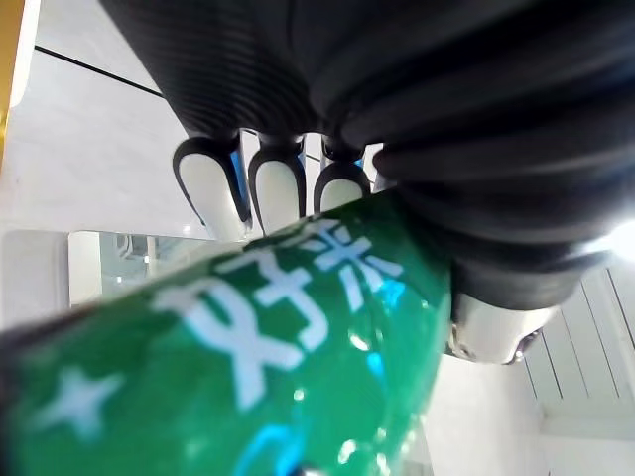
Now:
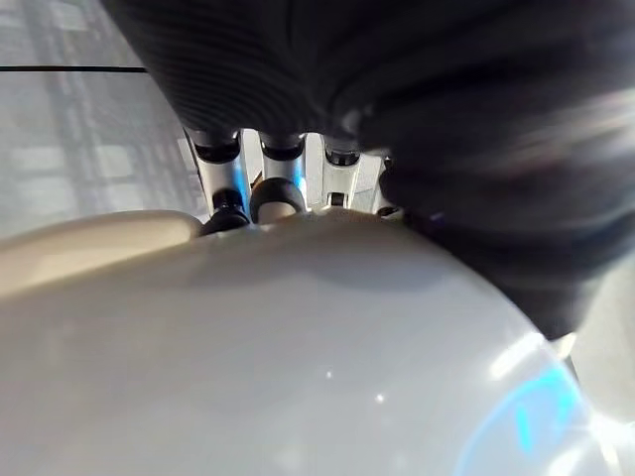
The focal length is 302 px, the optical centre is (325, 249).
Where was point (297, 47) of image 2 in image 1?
on the gripper
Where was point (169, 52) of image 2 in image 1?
on the gripper
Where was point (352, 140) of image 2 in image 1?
on the gripper
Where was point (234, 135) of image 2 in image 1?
on the gripper
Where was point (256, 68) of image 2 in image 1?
on the gripper
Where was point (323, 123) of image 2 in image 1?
on the gripper
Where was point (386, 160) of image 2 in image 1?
on the gripper
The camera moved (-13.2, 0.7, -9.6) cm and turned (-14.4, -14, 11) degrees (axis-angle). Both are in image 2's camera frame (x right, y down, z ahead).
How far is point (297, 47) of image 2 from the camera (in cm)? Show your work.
Same point in image 1: it moves with the camera, so can't triangulate
Depth ≈ 4.8 cm
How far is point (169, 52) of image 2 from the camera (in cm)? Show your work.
Same point in image 1: it moves with the camera, so can't triangulate
Depth ≈ 5.2 cm
